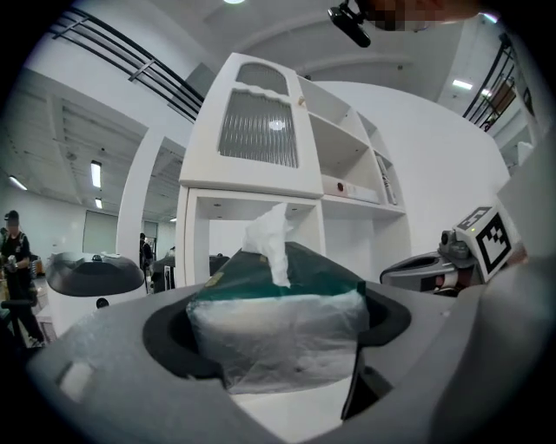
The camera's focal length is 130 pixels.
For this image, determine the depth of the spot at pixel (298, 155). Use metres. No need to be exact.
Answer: Around 0.30 metres
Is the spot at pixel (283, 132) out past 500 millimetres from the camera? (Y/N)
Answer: N
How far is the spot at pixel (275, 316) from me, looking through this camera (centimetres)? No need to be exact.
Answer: Around 6 centimetres
